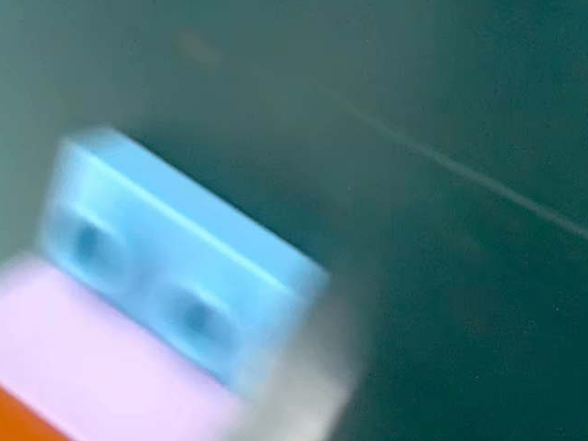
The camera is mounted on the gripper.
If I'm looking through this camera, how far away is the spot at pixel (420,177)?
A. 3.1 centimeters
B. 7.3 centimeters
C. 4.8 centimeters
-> B.
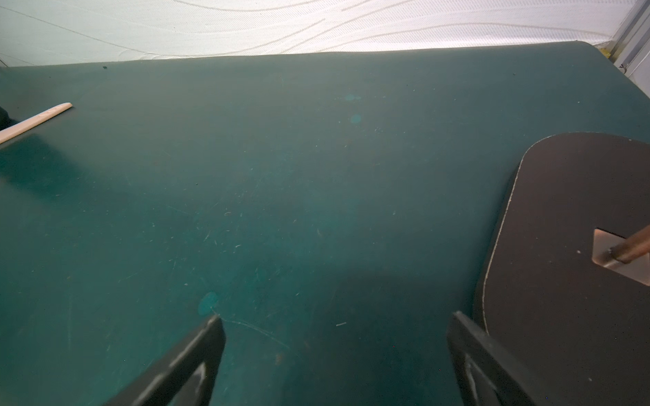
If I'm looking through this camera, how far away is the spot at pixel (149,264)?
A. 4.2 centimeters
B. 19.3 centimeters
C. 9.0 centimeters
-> B.
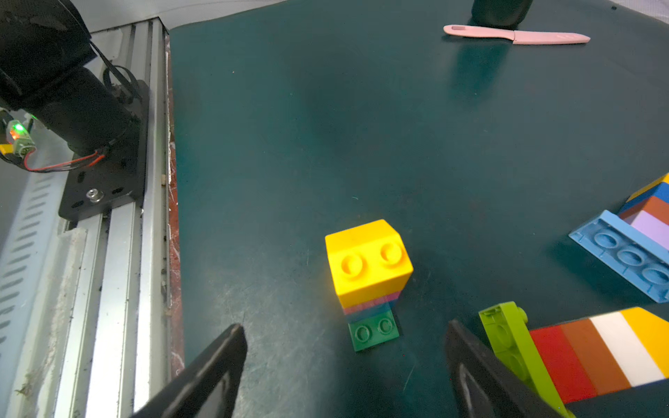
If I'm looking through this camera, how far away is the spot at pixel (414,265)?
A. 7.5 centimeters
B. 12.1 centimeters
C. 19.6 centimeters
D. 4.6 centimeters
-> C.
